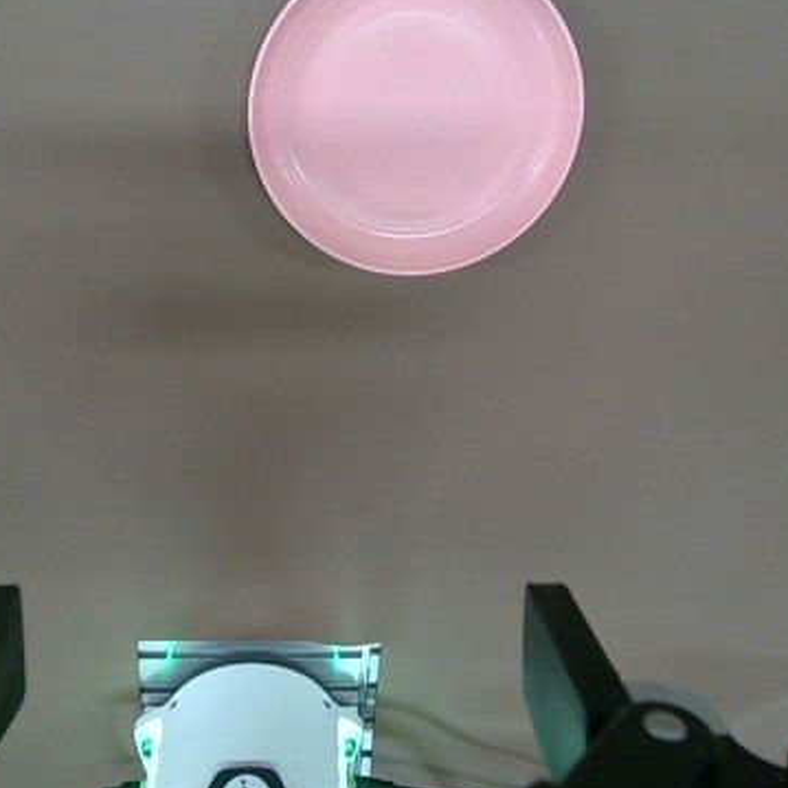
Horizontal alignment with the pink plate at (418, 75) requires moving which way, left or right?
right
How far ahead of the fingertips, along the approach axis, is the pink plate, in cm?
36.3
What vertical jog, in the gripper's frame, puts the fingertips in line with the pink plate, in cm?
up by 15.5
